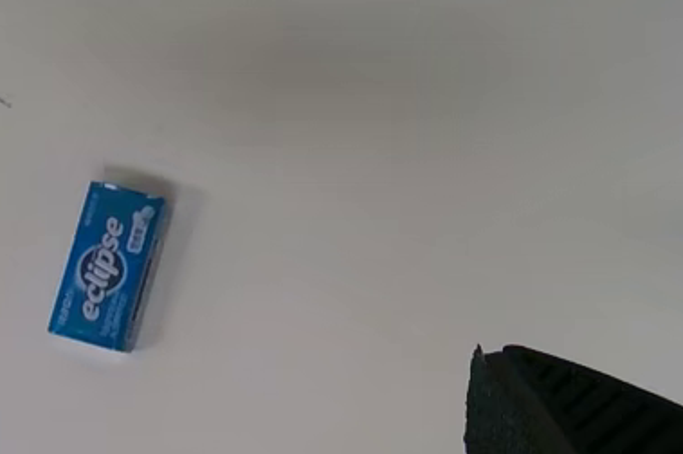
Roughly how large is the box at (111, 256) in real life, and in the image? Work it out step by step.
Actual span: about 7.6 cm
Edges: (89, 342), (130, 187)
Span in the image = sqrt((130 - 89)^2 + (342 - 187)^2) = 160 px
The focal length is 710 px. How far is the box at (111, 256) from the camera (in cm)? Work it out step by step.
Depth = focal length * actual span / span in the image = 710 * 7.6 / 160 = 33.7 cm
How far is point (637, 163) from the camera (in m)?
0.343
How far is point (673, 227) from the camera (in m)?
0.339
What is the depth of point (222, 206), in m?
0.355
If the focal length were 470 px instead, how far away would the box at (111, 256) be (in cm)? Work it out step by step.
Depth = focal length * actual span / span in the image = 470 * 7.6 / 160 = 22.3 cm
